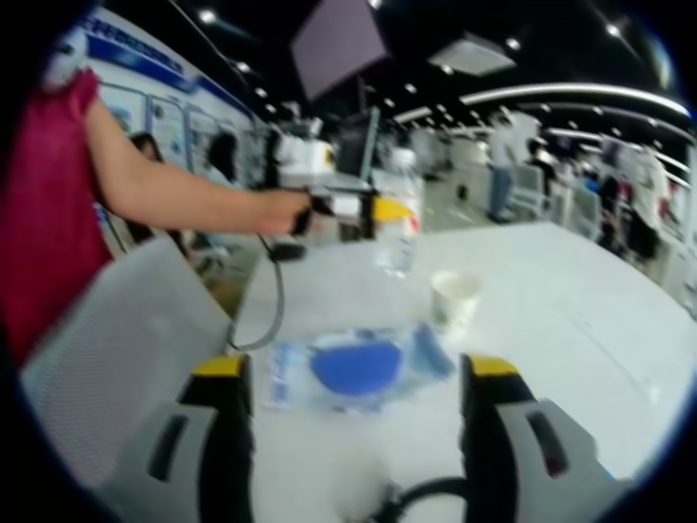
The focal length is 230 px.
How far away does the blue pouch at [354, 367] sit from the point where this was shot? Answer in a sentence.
It's roughly 25.4 cm from the lens.

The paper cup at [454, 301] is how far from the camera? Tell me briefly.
25.6 cm from the camera.

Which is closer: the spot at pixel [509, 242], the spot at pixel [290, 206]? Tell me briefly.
The spot at pixel [290, 206], I think.

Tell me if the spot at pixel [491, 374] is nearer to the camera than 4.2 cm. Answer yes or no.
no

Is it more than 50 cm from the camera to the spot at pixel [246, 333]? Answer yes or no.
no

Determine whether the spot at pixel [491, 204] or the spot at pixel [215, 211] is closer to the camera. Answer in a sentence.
The spot at pixel [215, 211] is in front.

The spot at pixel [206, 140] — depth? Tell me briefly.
227.7 cm.

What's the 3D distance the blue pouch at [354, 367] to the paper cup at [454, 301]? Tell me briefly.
~14.4 cm

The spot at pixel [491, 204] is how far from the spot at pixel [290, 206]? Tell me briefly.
Straight line: 353.0 cm.

